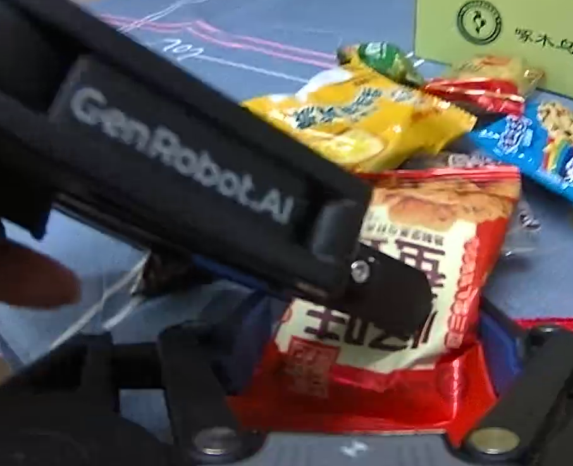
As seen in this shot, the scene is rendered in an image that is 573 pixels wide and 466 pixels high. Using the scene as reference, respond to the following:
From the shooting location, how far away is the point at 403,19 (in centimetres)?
41.8

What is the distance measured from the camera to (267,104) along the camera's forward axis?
23.6cm

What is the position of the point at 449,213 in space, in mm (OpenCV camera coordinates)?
(49, -6, 138)

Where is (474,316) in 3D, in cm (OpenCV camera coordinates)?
(5.0, 2.3, 12.0)

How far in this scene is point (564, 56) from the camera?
27.3cm

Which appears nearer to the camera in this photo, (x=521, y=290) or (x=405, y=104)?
(x=521, y=290)

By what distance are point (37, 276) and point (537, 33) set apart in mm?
326

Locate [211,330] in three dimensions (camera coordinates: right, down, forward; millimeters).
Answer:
(-16, 21, 100)

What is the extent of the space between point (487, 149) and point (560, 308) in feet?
0.29

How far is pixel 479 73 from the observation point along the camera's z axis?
0.25 m

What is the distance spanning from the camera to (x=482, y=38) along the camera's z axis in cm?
30.4

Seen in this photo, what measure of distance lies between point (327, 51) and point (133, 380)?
0.33m

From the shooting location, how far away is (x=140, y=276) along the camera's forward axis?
192mm

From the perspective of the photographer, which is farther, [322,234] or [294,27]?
[294,27]

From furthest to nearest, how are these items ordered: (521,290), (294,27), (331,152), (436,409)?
1. (294,27)
2. (331,152)
3. (521,290)
4. (436,409)

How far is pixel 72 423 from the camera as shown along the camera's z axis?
0.196 ft

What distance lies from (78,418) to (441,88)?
24.4 cm

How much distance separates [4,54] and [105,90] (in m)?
0.02

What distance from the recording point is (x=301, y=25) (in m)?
0.42

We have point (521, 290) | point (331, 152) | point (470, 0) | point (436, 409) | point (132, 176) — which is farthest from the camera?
point (470, 0)

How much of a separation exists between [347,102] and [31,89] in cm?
19.5

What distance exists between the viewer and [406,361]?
0.394 feet

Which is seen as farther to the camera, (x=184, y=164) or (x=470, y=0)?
(x=470, y=0)
